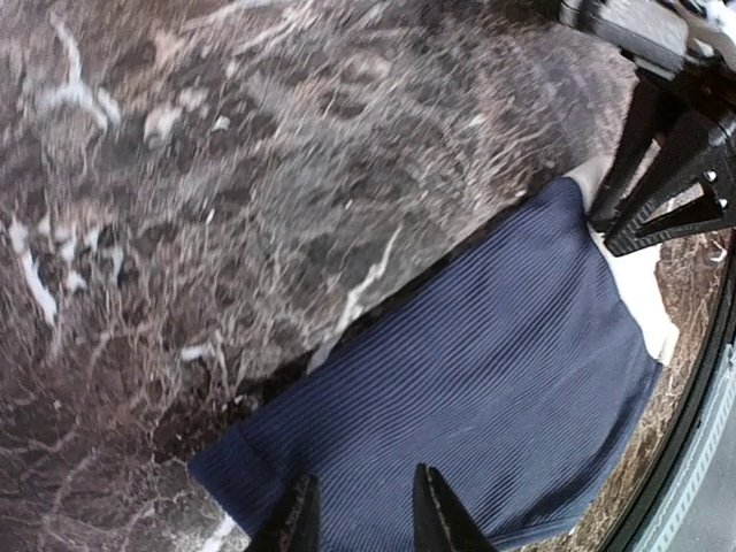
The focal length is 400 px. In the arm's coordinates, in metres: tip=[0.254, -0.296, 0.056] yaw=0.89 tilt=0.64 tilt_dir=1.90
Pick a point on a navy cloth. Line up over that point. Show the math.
Navy cloth: at (510, 380)
Where the gripper would land: (334, 454)
Offset right in the image ≈ 0.074 m
Offset up in the image ≈ 0.018 m
Image right, in the arm's axes = (cos(yaw), sin(yaw)) = (cos(0.89), sin(0.89)) = (0.629, 0.777)
Image up, in the arm's axes = (-sin(yaw), cos(yaw)) = (-0.777, 0.629)
Move = offset right · image right + offset up · image up = 0.074 · (0.629, 0.777) + 0.018 · (-0.777, 0.629) = (0.033, 0.069) m
Target = tip + move = (0.254, -0.296) + (0.033, 0.069) = (0.287, -0.227) m
Length of the move = √(0.033² + 0.069²) = 0.076 m
Already lined up (within 0.02 m)? 0.076 ≥ 0.02, so no
